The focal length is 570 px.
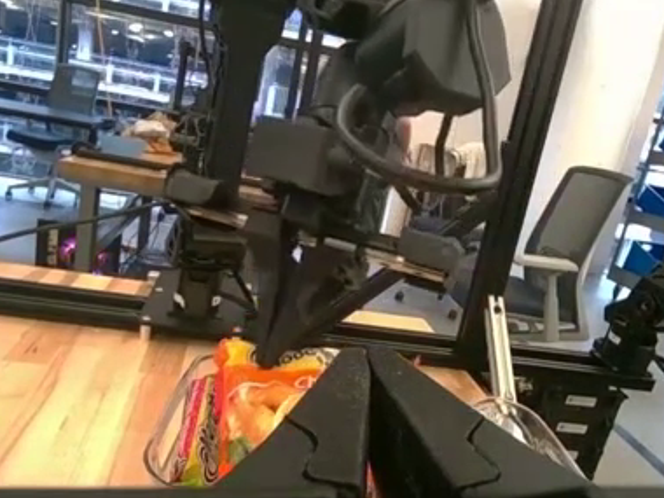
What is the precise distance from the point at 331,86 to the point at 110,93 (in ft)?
13.648

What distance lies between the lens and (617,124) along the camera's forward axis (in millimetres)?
3755

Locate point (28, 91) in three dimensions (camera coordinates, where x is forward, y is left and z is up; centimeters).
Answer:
(401.8, 216.4, 112.1)

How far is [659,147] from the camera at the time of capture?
4224 mm

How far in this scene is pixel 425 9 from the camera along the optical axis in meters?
0.293

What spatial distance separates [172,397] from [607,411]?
0.595 metres

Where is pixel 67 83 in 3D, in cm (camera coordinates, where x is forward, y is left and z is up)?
(394.2, 184.8, 115.6)

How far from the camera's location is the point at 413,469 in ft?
0.239

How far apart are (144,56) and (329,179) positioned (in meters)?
4.189

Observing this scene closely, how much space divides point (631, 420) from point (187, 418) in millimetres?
2857

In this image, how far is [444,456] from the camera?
6.4 cm

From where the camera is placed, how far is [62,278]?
0.783m

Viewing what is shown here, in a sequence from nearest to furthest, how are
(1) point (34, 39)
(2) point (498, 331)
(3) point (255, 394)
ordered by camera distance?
(3) point (255, 394)
(2) point (498, 331)
(1) point (34, 39)

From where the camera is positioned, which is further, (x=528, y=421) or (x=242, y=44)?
(x=528, y=421)

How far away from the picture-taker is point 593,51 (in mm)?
3717

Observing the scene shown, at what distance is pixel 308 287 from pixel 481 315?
456mm

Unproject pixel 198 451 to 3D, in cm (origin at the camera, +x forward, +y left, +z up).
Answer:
(30.4, 7.3, -11.1)

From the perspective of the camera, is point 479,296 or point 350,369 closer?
point 350,369

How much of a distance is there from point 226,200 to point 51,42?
4.073 meters

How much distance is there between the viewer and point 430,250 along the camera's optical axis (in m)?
0.318

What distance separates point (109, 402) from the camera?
51.2 cm

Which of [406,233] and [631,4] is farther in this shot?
[631,4]

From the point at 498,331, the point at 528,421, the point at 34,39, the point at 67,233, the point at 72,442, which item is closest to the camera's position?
the point at 72,442
